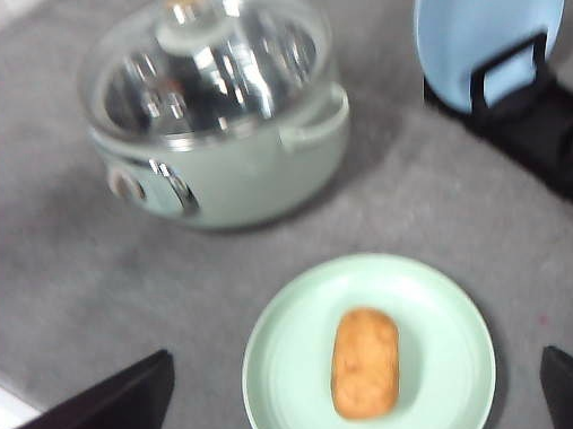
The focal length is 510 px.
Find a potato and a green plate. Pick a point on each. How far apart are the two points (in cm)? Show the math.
Potato: at (365, 362), depth ≈ 37.7 cm
Green plate: at (315, 426), depth ≈ 40.1 cm
Difference in the image plane ≈ 6.7 cm
Depth difference = 40.1 - 37.7 = 2.4 cm
Distance = sqrt(difference in the image plane^2 + depth difference^2) = sqrt(6.7^2 + 2.4^2) = 7.1 cm
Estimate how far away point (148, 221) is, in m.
0.551
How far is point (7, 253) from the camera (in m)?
0.547
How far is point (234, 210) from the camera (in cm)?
47.8
